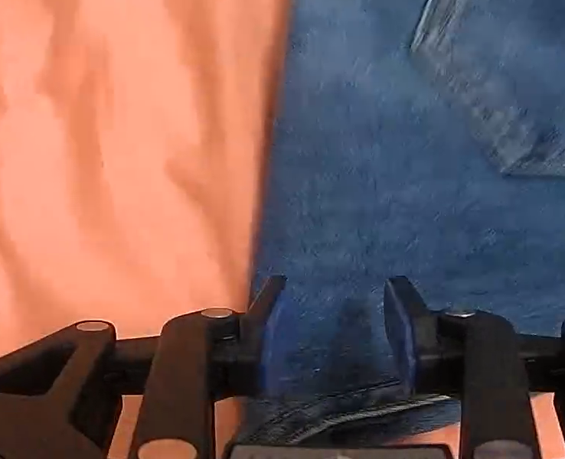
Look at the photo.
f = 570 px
3D dist the surface at (298, 414) to the surface at (257, 62): 16.5 cm
camera range to the surface at (455, 284): 18.2 cm
depth reading for the surface at (257, 62): 26.3 cm
the surface at (499, 434) vs the surface at (119, 354) closest: The surface at (499, 434)
the surface at (378, 392) ↔ the surface at (119, 354) distance: 10.0 cm
the surface at (330, 291) → the surface at (499, 434) length: 12.1 cm
the surface at (330, 291) observed depth: 18.6 cm
